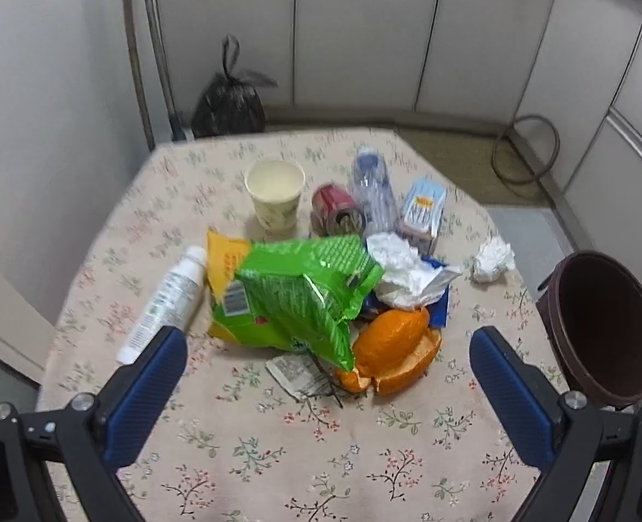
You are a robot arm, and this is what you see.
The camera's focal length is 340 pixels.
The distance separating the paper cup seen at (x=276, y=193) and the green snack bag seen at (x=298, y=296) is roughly 16.8cm.
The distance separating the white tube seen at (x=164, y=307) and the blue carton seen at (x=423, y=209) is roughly 34.8cm.
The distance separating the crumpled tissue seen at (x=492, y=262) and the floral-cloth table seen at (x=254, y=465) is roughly 35.9cm.
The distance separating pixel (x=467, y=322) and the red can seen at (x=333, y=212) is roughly 20.9cm.
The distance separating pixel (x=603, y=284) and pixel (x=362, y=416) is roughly 47.4cm.
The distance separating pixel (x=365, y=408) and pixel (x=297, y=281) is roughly 15.2cm.
